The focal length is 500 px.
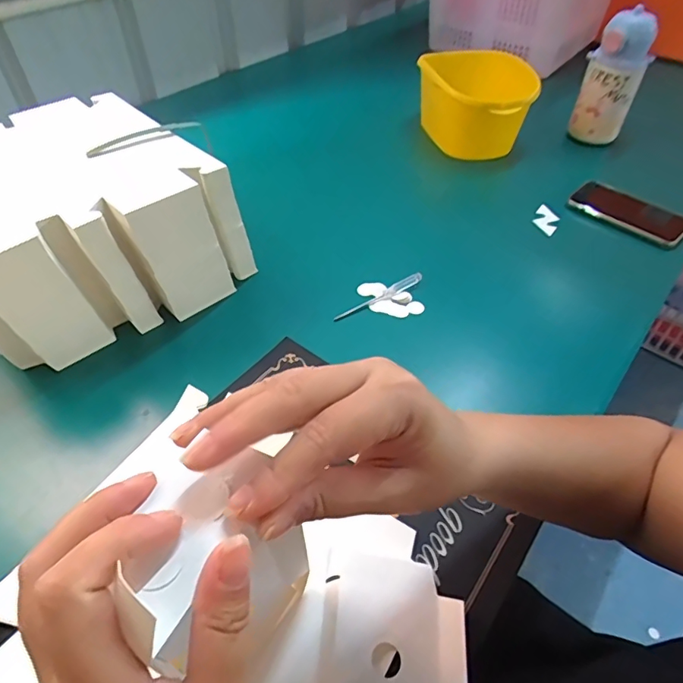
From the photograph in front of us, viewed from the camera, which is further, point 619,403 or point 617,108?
point 619,403

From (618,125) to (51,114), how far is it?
0.872 meters

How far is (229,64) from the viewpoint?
3.519ft

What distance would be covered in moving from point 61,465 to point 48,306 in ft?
0.780

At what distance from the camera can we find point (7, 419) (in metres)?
0.561

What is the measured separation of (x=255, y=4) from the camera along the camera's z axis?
1.058 meters

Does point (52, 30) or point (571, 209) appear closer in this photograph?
point (571, 209)

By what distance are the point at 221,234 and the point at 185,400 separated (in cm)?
18.8

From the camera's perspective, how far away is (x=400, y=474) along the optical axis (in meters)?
0.214

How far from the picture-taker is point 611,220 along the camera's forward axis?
0.667 metres

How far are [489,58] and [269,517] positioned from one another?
85.6cm

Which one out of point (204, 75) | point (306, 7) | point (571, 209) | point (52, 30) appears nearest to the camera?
point (571, 209)

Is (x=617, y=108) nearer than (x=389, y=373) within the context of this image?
No

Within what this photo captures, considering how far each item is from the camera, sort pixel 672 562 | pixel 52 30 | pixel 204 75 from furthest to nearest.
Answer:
pixel 204 75, pixel 52 30, pixel 672 562

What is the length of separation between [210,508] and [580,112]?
924 mm

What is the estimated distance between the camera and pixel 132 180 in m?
0.468

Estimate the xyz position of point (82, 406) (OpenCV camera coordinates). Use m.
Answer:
(-0.295, 0.074, 0.563)

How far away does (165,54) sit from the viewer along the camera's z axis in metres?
0.932

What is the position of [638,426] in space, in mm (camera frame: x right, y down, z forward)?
(216, 62, 361)

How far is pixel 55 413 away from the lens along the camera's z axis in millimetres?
550

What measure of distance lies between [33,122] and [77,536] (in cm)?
54.9

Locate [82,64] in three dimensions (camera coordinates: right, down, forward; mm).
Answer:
(-441, -472, 843)

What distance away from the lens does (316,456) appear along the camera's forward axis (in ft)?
0.636
